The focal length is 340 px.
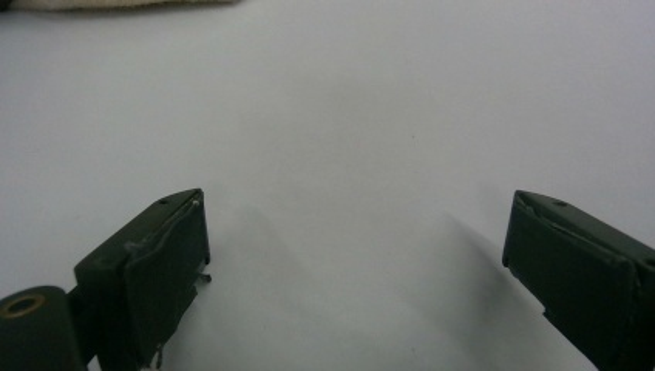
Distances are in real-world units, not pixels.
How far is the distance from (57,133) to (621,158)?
21.5 centimetres

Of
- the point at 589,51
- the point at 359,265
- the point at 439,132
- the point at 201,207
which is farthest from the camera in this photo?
the point at 589,51

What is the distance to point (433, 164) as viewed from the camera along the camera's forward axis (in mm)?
124

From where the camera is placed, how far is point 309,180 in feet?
0.389

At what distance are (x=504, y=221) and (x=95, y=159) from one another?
144mm

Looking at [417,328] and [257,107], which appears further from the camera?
[257,107]

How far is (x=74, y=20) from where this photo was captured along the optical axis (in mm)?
150

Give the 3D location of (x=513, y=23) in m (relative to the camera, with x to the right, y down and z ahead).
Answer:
(0.094, -0.081, 0.168)

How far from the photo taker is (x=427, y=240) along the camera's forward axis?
4.34 inches

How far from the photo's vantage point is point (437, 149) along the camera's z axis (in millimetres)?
127

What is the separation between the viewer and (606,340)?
0.198 ft

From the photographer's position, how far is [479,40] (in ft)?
0.523

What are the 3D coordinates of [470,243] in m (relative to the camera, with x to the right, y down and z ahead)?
(0.047, 0.019, 0.111)

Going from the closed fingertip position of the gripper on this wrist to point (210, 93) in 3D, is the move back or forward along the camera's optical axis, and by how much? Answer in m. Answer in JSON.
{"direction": "forward", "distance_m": 0.022}

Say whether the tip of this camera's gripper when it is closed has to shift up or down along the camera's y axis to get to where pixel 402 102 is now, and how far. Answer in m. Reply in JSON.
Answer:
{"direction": "up", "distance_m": 0.040}

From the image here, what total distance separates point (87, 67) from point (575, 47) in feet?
0.728

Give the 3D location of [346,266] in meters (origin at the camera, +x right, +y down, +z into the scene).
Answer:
(0.006, 0.025, 0.105)

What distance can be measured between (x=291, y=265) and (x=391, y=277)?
31 millimetres

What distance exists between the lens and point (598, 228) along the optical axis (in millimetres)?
67

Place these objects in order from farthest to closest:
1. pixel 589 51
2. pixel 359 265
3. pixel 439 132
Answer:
pixel 589 51 > pixel 439 132 > pixel 359 265

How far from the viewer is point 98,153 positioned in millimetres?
118

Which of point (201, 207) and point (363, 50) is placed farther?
point (363, 50)

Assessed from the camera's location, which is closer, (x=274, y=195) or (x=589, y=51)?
(x=274, y=195)

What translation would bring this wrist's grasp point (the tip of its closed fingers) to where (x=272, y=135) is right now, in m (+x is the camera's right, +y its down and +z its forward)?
(-0.029, -0.025, 0.014)

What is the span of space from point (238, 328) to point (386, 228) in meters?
0.055

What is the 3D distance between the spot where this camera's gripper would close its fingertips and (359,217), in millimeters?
5
